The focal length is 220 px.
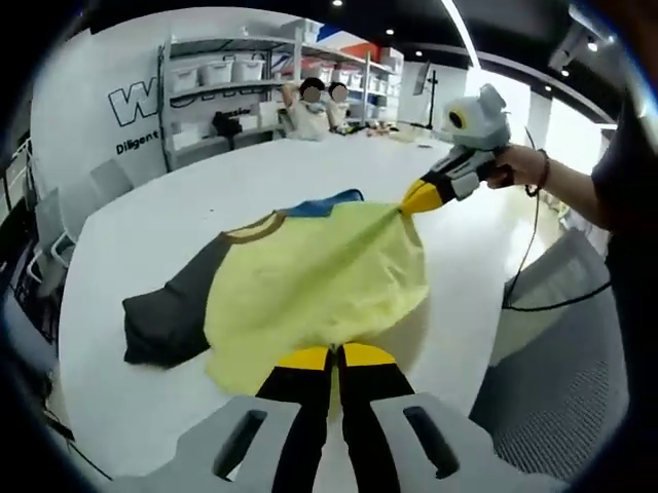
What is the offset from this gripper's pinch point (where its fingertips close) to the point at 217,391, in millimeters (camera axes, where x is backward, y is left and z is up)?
(-38, 117, -99)

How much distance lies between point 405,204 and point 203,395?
1.011 feet

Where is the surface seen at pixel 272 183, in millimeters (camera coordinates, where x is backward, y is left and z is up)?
(-577, 171, 175)

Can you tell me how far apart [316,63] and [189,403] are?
3735 mm

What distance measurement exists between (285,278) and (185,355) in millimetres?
168

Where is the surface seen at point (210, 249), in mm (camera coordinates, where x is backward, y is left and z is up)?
(-335, 214, -5)

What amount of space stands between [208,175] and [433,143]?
1533 mm

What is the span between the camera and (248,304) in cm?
25.4

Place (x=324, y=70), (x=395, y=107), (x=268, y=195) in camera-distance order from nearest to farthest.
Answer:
(x=268, y=195), (x=324, y=70), (x=395, y=107)

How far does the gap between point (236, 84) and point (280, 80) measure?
55.9 cm

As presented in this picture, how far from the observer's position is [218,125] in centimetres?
181.2

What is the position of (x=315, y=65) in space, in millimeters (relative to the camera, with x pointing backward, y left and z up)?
(-2440, 285, 2725)

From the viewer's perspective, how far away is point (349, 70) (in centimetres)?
282.4

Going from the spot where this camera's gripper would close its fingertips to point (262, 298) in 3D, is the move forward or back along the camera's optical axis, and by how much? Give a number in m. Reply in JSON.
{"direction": "forward", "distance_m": 0.138}

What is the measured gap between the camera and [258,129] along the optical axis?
2.051m

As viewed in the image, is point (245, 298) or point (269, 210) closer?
point (245, 298)

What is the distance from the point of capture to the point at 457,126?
0.687 ft

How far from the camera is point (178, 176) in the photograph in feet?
2.270

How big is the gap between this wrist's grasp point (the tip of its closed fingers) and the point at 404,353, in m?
0.138

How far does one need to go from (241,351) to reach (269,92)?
326.8 centimetres

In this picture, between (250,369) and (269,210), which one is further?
(269,210)

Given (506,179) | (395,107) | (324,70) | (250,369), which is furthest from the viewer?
(395,107)

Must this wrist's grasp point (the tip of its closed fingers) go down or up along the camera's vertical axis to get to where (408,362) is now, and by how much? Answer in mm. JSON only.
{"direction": "down", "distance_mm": 76}

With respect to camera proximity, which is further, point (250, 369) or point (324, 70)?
point (324, 70)

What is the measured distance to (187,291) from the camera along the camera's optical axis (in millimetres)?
256

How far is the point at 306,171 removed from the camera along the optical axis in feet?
2.178

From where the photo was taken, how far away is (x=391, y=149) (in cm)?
102.0
